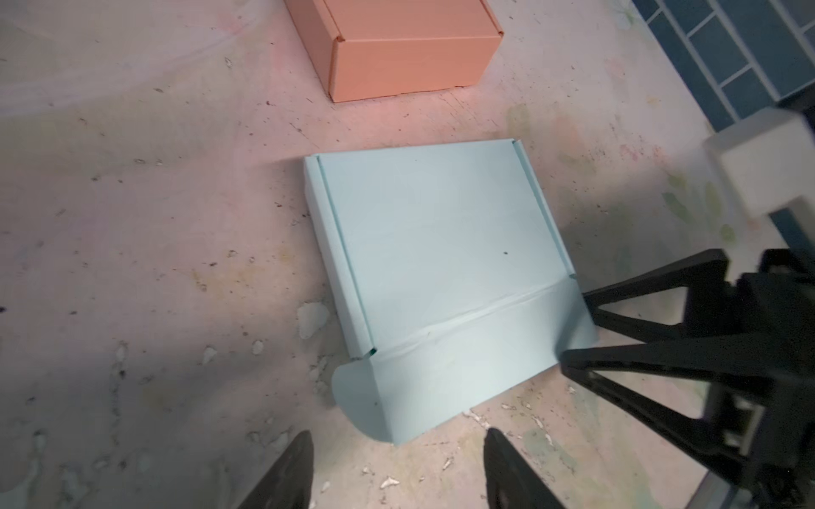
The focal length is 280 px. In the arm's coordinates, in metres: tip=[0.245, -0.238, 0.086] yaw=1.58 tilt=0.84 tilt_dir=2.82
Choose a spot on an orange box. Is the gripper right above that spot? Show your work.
Orange box: at (380, 46)
Spot straight below the gripper: (359, 423)
Error right in the image ≈ 0.004 m
Error up in the image ≈ 0.217 m
Image right, in the arm's axes = (cos(yaw), sin(yaw)) = (cos(1.58), sin(1.58)) = (-0.009, 1.000)
Image up, in the arm's axes = (-sin(yaw), cos(yaw)) = (-1.000, -0.009)
Move = error right × image right + error up × image up = 0.004 × (-0.009, 1.000) + 0.217 × (-1.000, -0.009) = (-0.217, 0.002) m
Goal = tip + move = (0.245, -0.238) + (-0.217, 0.002) = (0.028, -0.236) m
Distance to move = √((-0.217)² + 0.002²) = 0.217 m
Lined up (within 0.02 m)? 0.217 ≥ 0.02, so no
